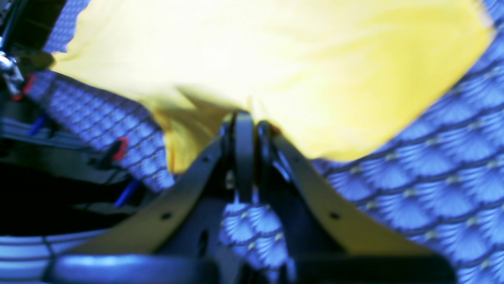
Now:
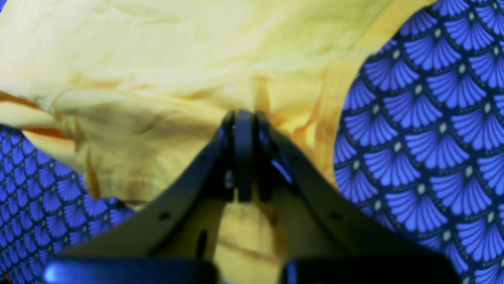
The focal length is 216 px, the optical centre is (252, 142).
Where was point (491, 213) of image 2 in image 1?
out of view
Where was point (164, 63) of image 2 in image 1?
out of view
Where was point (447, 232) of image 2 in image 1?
out of view
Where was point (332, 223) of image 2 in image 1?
on the gripper
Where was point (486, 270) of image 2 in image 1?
out of view
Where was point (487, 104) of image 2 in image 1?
out of view
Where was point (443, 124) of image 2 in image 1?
out of view
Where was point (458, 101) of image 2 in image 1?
out of view
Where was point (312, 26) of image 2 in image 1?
out of view
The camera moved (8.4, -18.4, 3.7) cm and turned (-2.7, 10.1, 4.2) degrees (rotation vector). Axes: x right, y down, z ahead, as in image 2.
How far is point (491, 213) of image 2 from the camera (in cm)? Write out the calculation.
Match in image 1: out of view, so can't triangulate
Depth by eye ≈ 12.4 cm
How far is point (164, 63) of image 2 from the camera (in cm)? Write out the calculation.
Match in image 1: out of view, so can't triangulate
Depth by eye ≈ 20.8 cm
